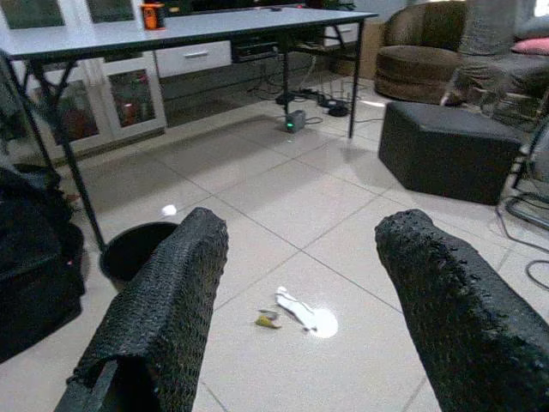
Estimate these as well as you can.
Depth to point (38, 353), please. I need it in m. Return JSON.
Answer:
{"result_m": 0.929}
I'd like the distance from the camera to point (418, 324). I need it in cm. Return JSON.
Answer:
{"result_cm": 8.2}
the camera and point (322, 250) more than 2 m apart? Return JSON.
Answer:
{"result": false}
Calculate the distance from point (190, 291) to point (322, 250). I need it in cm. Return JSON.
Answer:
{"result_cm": 119.1}
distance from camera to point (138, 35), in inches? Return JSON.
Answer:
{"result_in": 43.6}
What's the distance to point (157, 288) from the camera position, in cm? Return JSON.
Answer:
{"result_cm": 6.4}
